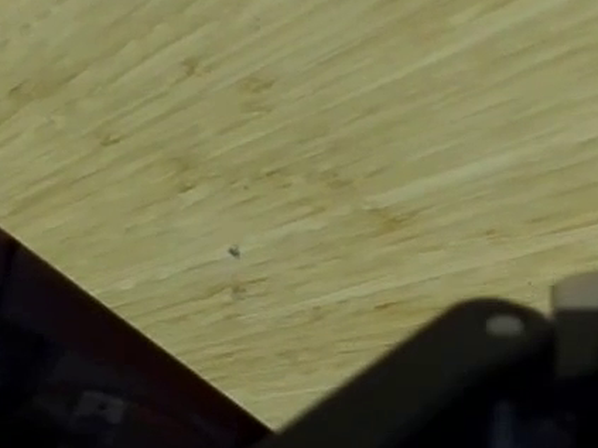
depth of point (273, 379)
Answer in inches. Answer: 21.8
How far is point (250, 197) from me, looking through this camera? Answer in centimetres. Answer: 41.6
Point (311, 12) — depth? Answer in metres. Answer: 0.314
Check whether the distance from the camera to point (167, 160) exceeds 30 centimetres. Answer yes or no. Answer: Yes
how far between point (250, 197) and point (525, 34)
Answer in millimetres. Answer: 161
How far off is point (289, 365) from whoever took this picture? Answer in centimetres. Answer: 53.1
